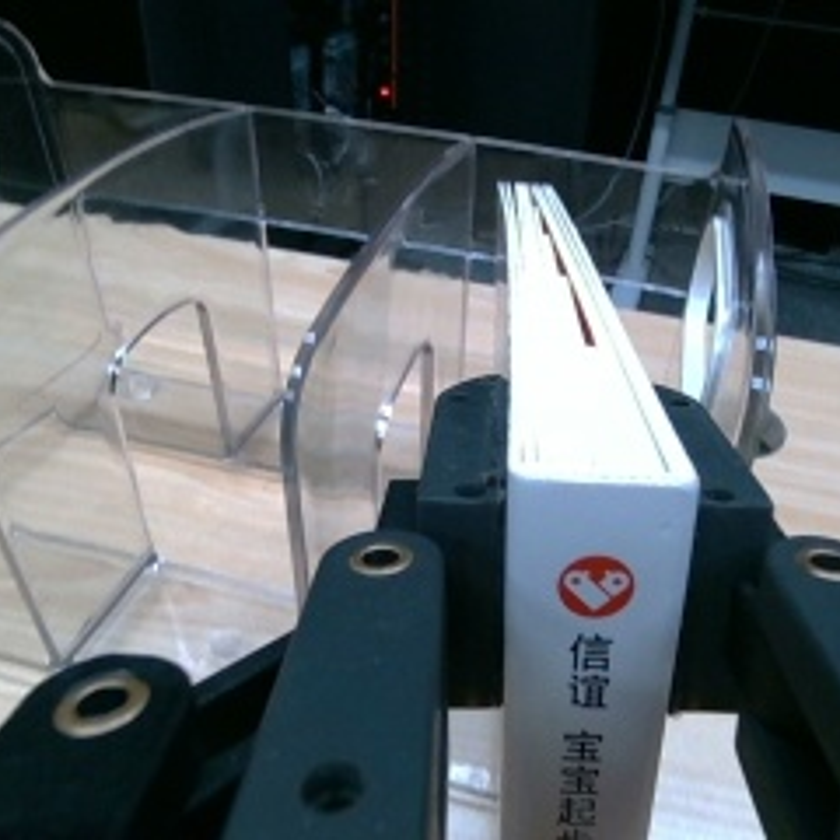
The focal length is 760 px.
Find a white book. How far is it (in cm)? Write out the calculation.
Position in the image: (600, 477)
Edges: (509, 512), (694, 512)
Size in the image = 694 − 509 = 185 px
Real size ≈ 1.8 cm
Depth = focal length × real size / size in the image = 760 × 1.8 / 185 = 7.4 cm
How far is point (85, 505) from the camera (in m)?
0.210
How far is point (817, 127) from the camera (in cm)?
160.7
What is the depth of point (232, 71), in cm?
112.2
